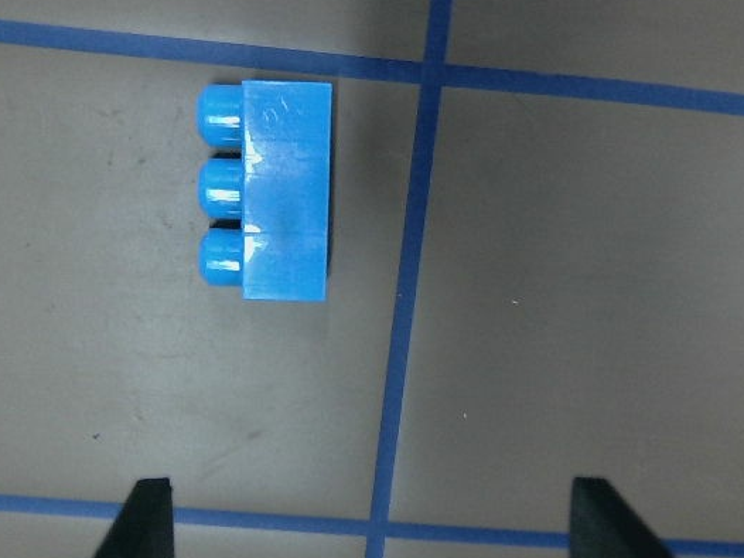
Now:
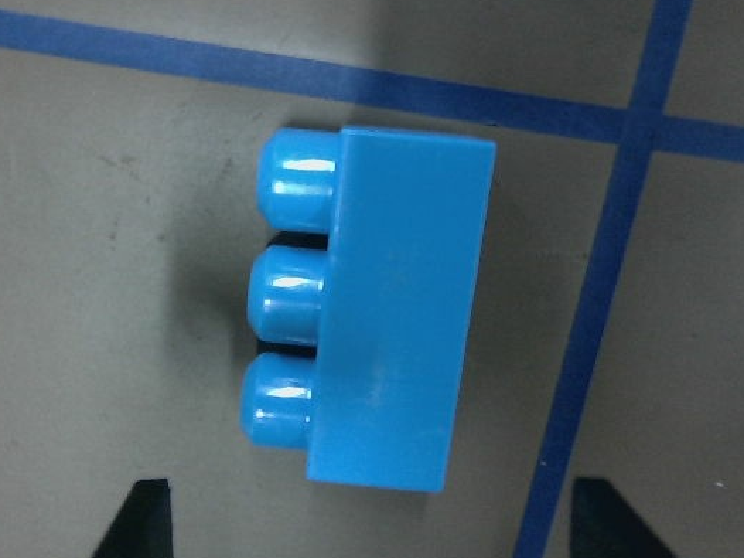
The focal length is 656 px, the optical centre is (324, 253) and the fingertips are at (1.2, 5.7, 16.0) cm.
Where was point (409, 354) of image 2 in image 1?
[296, 217]
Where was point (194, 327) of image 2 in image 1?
[166, 219]
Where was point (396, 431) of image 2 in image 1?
[293, 265]
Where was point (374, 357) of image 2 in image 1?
[274, 221]
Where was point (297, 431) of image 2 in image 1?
[234, 272]
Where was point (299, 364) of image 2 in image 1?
[232, 233]
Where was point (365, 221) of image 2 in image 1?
[261, 137]
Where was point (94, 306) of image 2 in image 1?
[100, 210]
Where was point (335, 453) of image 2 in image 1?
[258, 282]
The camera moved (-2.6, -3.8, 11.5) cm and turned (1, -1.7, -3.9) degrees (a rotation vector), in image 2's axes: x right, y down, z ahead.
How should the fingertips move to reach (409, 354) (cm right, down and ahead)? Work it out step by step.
Match in image 1: (296, 217)
Lens distortion: small
With the camera's turn undone = (296, 217) rotated by (-1, 1.7, 3.9) degrees = (318, 227)
Parallax in y = 227 - 354 = -127 px
Pixels from centre = 227 - 253 = -26 px
Depth = (focal length * move down - pixels from centre * move ahead) / parallax = (656 * (-3.8) - (-26) * 11.5) / (-127) = (-2492.8 - (-299)) / (-127) = -2193.8 / (-127) = 17.3 cm
Right of the camera = (x - centre x) * depth / focal length = (409 - 324) * 17.3 / 656 = 2.2 cm
Down from the camera = (y - centre y) * depth / focal length = (354 - 253) * 17.3 / 656 = 2.7 cm
From the fingertips = (right, down, depth) - fingertips = (2.2, 2.7, 17.3) - (1.2, 5.7, 16.0) = (1.0, -3.0, 1.3) cm
Would closing now pinch that exact spot? no
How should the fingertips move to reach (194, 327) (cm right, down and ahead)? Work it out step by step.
Match in image 1: (166, 219)
Lens distortion: small
With the camera's turn undone = (166, 219) rotated by (-1, 1.7, 3.9) degrees = (189, 221)
Parallax in y = 221 - 327 = -106 px
Pixels from centre = 221 - 253 = -32 px
Depth = (focal length * move down - pixels from centre * move ahead) / parallax = (656 * (-3.8) - (-32) * 11.5) / (-106) = (-2492.8 - (-368)) / (-106) = -2124.8 / (-106) = 20.0 cm
Right of the camera = (x - centre x) * depth / focal length = (194 - 324) * 20.0 / 656 = -4.0 cm
Down from the camera = (y - centre y) * depth / focal length = (327 - 253) * 20.0 / 656 = 2.3 cm
From the fingertips = (right, down, depth) - fingertips = (-4.0, 2.3, 20.0) - (1.2, 5.7, 16.0) = (-5.2, -3.4, 4.0) cm
Would closing now pinch that exact spot? no
